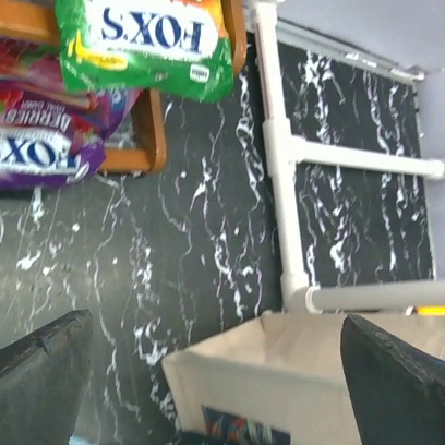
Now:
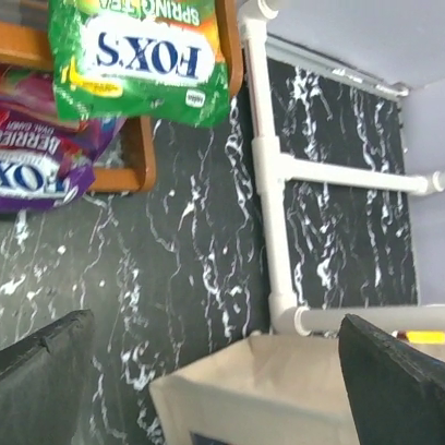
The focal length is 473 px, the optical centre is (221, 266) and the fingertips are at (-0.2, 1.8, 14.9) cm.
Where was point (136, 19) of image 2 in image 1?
out of view
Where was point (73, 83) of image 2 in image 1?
[79, 56]
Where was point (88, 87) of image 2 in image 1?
[94, 60]
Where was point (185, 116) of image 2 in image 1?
[190, 90]
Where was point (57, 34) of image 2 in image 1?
[63, 9]
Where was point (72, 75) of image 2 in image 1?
[78, 49]
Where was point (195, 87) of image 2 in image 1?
[199, 62]
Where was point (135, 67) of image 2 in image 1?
[139, 41]
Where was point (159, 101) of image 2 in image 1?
[163, 75]
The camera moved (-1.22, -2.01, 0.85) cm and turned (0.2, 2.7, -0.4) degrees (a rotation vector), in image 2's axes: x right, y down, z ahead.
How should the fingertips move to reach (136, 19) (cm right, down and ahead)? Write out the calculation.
In image 1: out of view, so can't triangulate
Depth by eye ≈ 27.9 cm
Right of the camera ≈ -5.1 cm
Down from the camera ≈ -14.7 cm
Offset = (right, down, depth) − fingertips = (-5.1, -14.7, 27.9) − (-0.2, 1.8, 14.9) = (-4.9, -16.5, 13.0) cm
Between the fingers? no
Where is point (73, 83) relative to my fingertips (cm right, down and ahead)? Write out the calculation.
In image 1: (79, 56)
Lens distortion: small
With the camera's turn undone = (79, 56) rotated by (-0.2, -2.7, 0.4) degrees = (56, 54)
Disparity in y = 54 − 83 = -29 px
Pixels from centre = 54 − 266 = -212 px
Depth = (focal length × move down − pixels from centre × move ahead) / disparity = (473 × (-2.01) − (-212) × 0.85) / (-29) = (-950.73 − (-180.2)) / (-29) = -770.53 / (-29) = 26.6 cm
Right of the camera = (x − centre x) × depth / focal length = (73 − 221) × 26.6 / 473 = -8.3 cm
Down from the camera = (y − centre y) × depth / focal length = (83 − 266) × 26.6 / 473 = -10.3 cm
Offset = (right, down, depth) − fingertips = (-8.3, -10.3, 26.6) − (-0.2, 1.8, 14.9) = (-8.1, -12.1, 11.7) cm
Between the fingers? no
